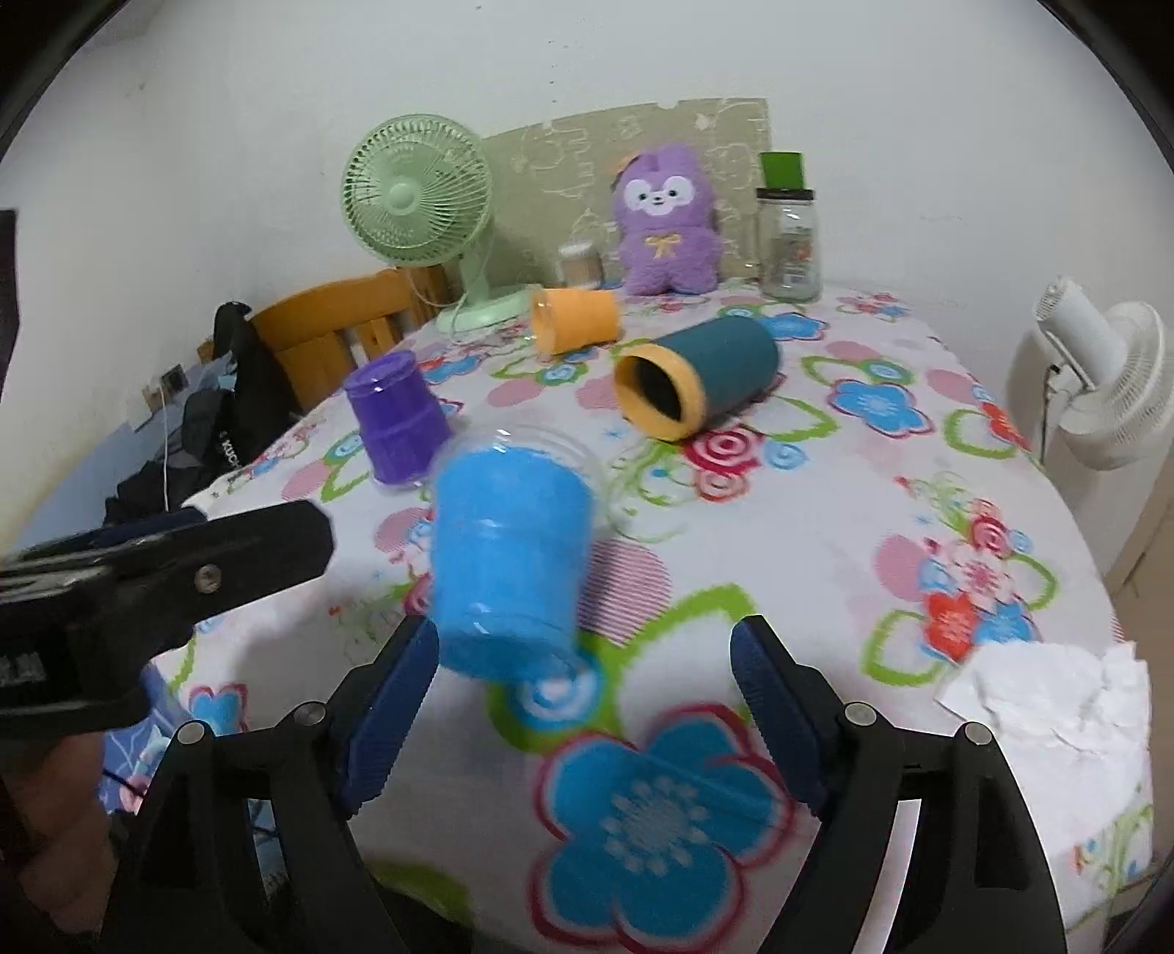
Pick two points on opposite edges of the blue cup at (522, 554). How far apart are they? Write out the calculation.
Actual size ≈ 5.8 cm
Edges: (431, 552), (588, 557)
Size in the image = sqrt((588 - 431)^2 + (557 - 552)^2) = 157 px
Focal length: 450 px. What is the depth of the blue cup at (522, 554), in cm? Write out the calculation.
Depth = focal length * actual size / size in the image = 450 * 5.8 / 157 = 16.6 cm
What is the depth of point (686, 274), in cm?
51.9
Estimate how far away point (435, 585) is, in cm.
15.3
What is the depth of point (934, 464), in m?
0.211
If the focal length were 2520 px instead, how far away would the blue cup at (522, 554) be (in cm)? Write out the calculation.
Depth = focal length * actual size / size in the image = 2520 * 5.8 / 157 = 93.1 cm
